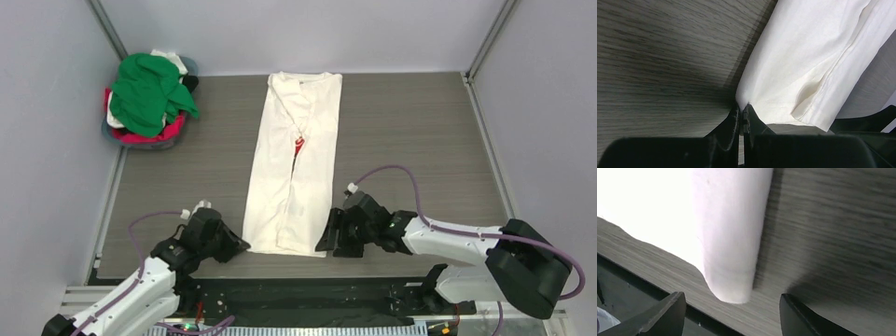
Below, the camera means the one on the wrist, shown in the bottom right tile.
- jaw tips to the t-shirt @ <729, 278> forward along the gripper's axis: 0.016 m
